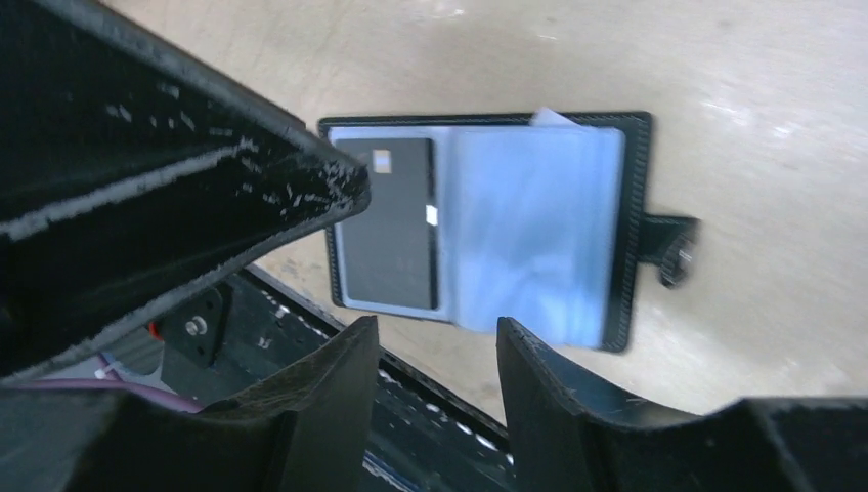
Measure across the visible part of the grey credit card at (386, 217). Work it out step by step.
Physical span ≈ 8.5 cm
Edges: (384, 139), (390, 305)
Span in pixels = √((390 − 384)² + (305 − 139)²) = 166 px
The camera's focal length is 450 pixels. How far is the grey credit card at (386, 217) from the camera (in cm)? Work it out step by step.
Distance from the camera = focal length × physical span / span in pixels = 450 × 8.5 / 166 = 23.0 cm
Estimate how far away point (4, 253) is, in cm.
7.1
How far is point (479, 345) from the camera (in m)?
0.23
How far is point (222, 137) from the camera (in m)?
0.09
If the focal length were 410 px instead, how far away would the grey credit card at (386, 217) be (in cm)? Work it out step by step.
Distance from the camera = focal length × physical span / span in pixels = 410 × 8.5 / 166 = 21.0 cm
